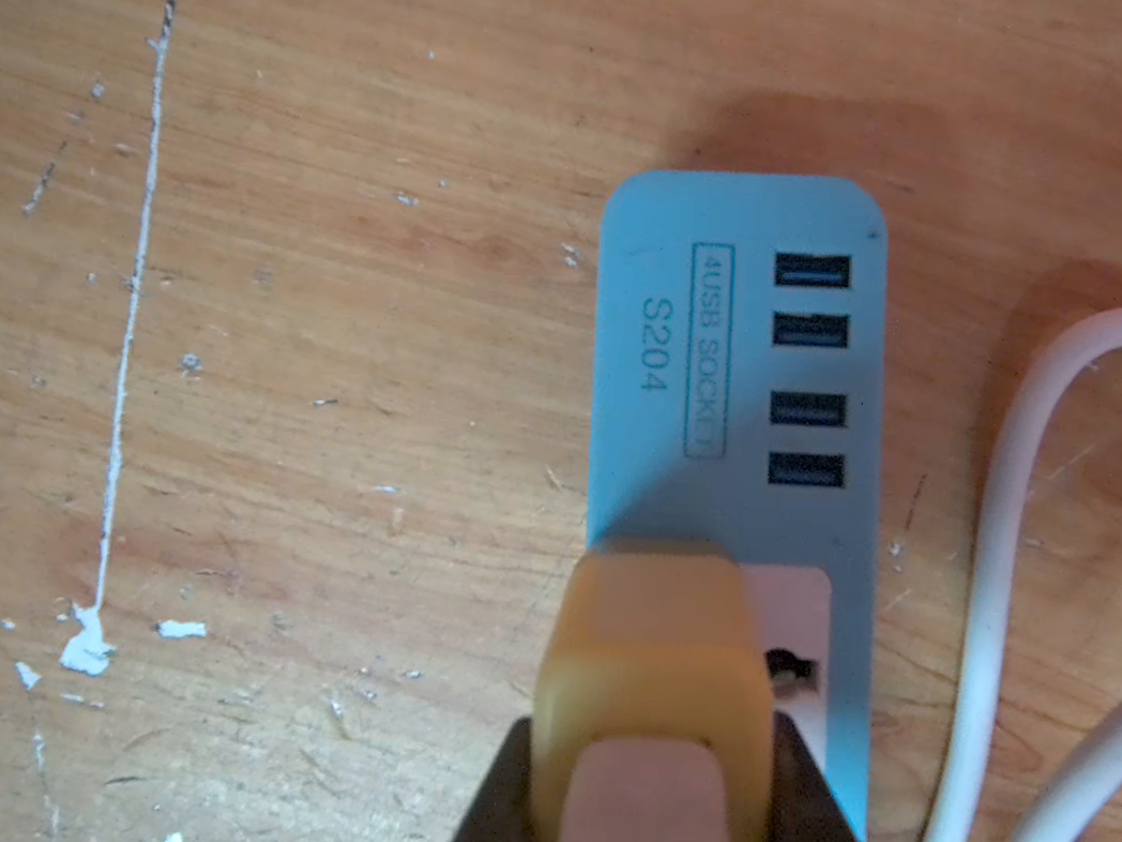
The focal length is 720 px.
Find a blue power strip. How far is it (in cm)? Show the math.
Pixel: (743, 266)
Edge pixels: (587, 498), (878, 509)
Size in pixels = sqrt((878 - 587)^2 + (509 - 498)^2) = 291 px
Physical size: about 4.9 cm
Depth = focal length * physical size / size in pixels = 720 * 4.9 / 291 = 12.1 cm
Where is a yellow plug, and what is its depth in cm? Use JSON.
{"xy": [650, 667], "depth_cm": 7.7}
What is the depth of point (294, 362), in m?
0.155
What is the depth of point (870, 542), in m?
0.121
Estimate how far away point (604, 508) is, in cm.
12.0
